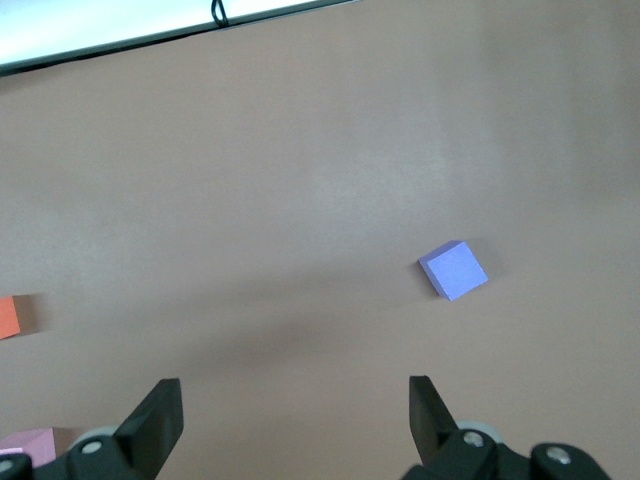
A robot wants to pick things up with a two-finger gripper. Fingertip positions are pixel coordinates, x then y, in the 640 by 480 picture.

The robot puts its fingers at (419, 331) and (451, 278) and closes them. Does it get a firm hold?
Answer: No

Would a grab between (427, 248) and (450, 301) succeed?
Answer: Yes

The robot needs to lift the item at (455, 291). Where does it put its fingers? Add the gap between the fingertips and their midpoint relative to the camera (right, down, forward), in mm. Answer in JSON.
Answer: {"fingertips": [[425, 283], [476, 254]], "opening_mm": 82, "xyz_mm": [180, 38, 543]}

